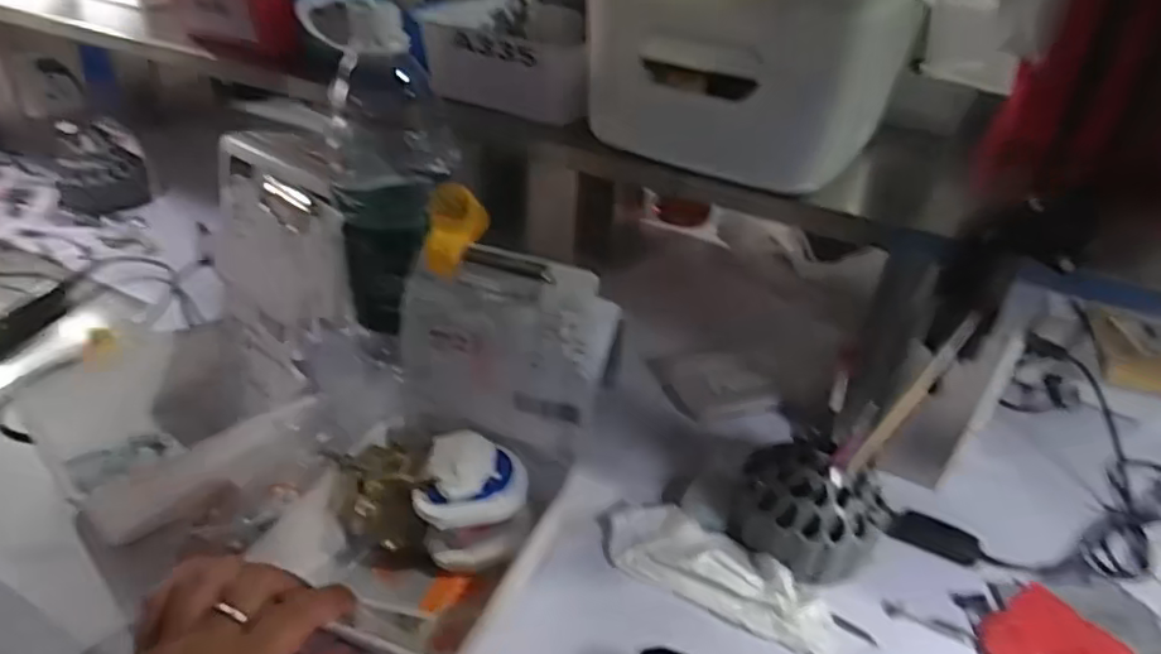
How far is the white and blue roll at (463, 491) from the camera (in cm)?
48.0
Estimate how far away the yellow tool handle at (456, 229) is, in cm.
48.9
